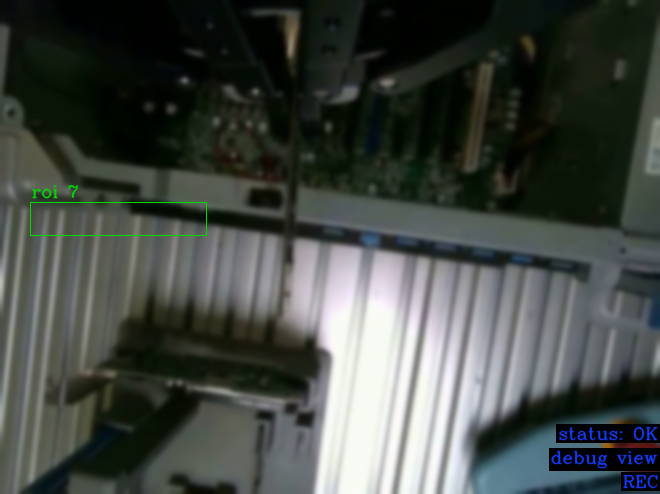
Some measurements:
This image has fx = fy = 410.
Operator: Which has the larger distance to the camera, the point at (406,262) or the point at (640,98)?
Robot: point at (406,262)
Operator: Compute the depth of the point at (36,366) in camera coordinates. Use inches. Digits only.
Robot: 16.0
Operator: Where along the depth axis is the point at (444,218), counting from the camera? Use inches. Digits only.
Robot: 7.7
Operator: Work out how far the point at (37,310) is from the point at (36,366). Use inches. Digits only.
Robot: 2.3
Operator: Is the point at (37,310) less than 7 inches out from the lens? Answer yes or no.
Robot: no
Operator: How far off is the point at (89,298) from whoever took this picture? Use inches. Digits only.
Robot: 15.5
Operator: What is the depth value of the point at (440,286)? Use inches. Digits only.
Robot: 14.2
